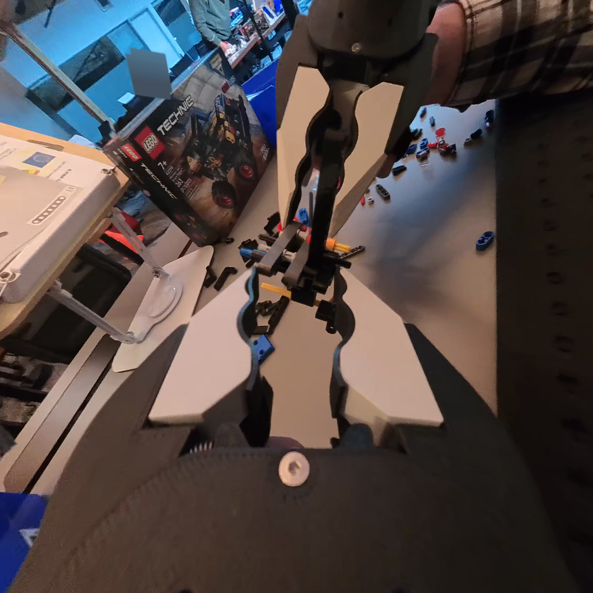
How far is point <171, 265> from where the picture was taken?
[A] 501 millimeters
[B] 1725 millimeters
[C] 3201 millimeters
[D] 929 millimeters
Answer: A
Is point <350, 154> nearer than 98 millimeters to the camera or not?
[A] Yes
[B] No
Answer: B
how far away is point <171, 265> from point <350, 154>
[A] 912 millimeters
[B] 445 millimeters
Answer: B
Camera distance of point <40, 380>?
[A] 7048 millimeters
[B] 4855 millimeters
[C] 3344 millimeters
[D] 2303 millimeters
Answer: D
